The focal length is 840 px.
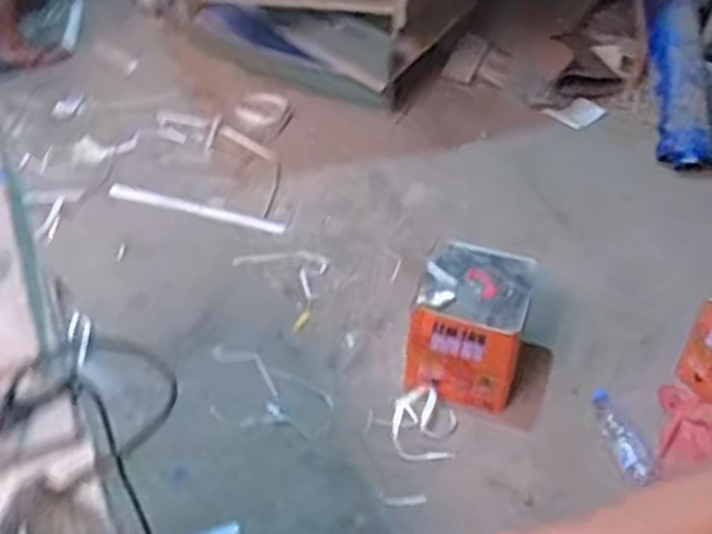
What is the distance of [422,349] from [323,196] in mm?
636

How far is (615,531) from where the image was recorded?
470 mm

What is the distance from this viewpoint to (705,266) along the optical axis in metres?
2.32

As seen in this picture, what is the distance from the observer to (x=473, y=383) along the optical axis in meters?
1.82

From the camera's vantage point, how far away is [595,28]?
2.70 m

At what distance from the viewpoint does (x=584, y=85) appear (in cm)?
247.5

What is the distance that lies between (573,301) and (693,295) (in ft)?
1.02

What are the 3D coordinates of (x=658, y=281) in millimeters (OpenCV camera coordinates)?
(788, 38, 2156)

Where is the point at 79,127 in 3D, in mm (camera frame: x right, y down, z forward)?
(-810, -411, 2528)

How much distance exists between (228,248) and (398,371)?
63.8 centimetres

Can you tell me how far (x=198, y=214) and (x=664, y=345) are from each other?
123.5 cm

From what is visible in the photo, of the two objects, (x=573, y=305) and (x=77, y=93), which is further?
(x=77, y=93)

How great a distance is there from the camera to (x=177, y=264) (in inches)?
84.62

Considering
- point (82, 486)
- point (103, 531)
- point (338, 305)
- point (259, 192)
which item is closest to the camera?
point (103, 531)

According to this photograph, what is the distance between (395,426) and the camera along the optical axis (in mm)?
1751

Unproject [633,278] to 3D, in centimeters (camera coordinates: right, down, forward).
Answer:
(72.3, 3.1, 216.1)

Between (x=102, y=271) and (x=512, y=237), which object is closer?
(x=102, y=271)

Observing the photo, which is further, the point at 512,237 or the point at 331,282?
the point at 512,237

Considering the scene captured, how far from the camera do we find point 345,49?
2484 mm

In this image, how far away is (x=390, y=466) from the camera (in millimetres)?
1694

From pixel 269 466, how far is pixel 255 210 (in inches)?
31.91

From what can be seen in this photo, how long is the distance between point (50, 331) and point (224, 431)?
2.877ft

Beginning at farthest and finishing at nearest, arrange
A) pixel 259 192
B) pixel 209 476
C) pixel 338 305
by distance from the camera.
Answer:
pixel 259 192 > pixel 338 305 > pixel 209 476
